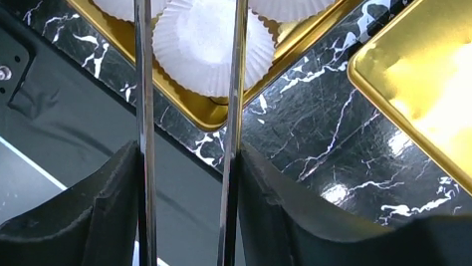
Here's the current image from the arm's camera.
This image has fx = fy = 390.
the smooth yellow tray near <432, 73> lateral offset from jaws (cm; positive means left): -17
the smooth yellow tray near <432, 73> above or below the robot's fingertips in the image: above
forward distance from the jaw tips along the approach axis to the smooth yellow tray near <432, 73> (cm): 11
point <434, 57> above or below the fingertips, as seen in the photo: above
